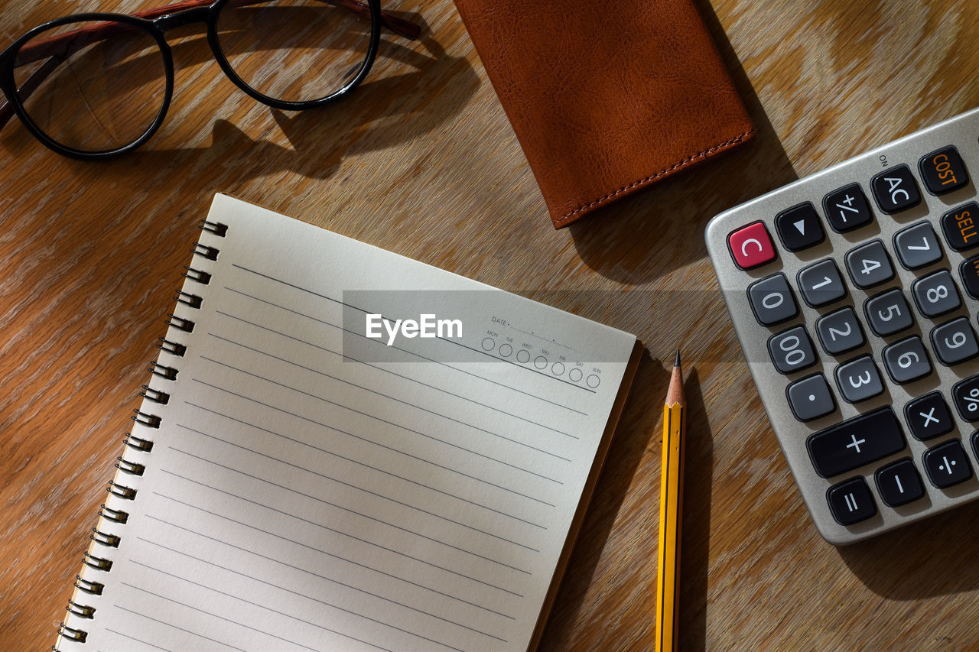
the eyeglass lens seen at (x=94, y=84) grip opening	0.049 m
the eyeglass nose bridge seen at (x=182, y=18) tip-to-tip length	0.019 m
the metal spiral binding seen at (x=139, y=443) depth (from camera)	0.285 m
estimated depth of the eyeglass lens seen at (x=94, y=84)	0.288 m
